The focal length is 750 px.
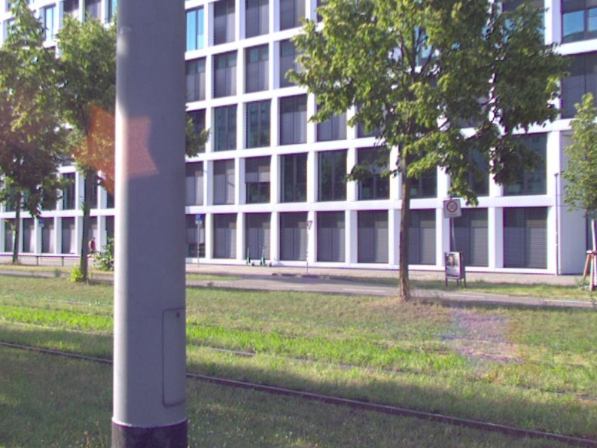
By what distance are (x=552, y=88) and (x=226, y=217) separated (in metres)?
36.6

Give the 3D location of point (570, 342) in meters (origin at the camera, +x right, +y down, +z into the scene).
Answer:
(3.54, 1.53, 10.52)

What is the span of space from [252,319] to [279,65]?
112 feet

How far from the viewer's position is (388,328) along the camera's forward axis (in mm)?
12085

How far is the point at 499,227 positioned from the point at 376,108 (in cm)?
2322

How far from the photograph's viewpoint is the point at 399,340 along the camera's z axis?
10592 mm

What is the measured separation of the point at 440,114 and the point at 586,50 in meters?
25.8

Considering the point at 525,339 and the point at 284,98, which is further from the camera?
the point at 284,98

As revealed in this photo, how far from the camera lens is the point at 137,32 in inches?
122

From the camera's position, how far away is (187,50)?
3.18m

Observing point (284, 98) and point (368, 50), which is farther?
point (284, 98)

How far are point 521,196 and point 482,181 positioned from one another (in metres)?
24.7

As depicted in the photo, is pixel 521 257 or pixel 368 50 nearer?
pixel 368 50

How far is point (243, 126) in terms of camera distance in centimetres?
4745

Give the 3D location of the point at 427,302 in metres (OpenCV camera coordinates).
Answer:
(2.39, 1.44, 14.67)

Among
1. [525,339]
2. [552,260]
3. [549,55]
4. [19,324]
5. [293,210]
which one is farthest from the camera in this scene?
[293,210]

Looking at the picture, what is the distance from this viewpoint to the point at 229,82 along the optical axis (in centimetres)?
4833

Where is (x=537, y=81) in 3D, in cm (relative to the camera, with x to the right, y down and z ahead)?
(386, -227, 1291)

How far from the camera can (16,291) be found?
779 inches

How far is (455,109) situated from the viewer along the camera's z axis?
13.2 m

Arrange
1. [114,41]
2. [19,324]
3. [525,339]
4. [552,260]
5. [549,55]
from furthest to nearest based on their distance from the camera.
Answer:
[552,260]
[549,55]
[19,324]
[525,339]
[114,41]

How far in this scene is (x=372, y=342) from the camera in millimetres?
10177

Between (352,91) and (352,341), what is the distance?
19.3 feet
